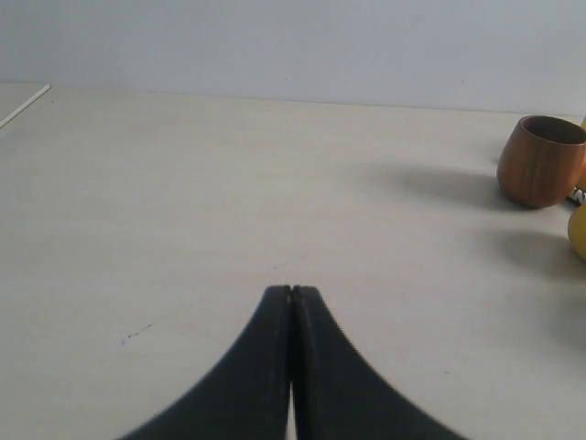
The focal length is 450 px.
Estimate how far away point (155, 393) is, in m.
0.284
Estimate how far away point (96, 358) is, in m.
0.303
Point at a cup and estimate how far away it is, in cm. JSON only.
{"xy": [542, 158], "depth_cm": 42.7}
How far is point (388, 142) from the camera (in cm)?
56.9
